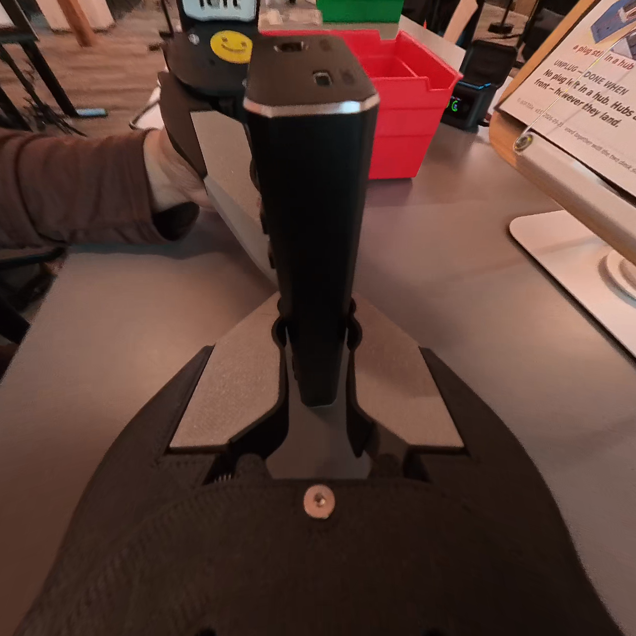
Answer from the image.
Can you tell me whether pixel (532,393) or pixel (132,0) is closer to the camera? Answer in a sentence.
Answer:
Pretty sure it's pixel (532,393).
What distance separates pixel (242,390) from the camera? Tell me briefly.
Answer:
7.7 centimetres.
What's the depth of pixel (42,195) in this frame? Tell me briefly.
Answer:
Approximately 23.4 centimetres.
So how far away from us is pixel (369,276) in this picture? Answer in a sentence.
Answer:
Pixel (369,276) sits about 24.9 centimetres away.
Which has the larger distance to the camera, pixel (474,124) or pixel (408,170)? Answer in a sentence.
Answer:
I'd go with pixel (474,124).
